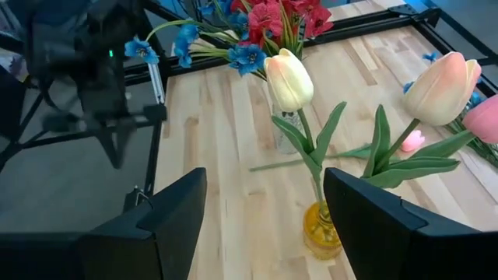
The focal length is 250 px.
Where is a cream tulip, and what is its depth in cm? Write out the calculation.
Location: (288, 77)
Opposite edges: (278, 54), (299, 109)
Size in the image = √((299 − 278)² + (109 − 54)²) = 59 px
Actual size ≈ 4.3 cm
Distance = focal length × actual size ÷ size in the image = 250 × 4.3 ÷ 59 = 18.2 cm
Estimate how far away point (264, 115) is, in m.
0.596
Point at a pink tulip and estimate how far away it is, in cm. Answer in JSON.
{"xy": [479, 121], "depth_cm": 17.7}
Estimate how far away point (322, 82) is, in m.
0.632
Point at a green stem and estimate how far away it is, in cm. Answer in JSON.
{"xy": [384, 159], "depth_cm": 21.7}
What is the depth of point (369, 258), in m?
0.076
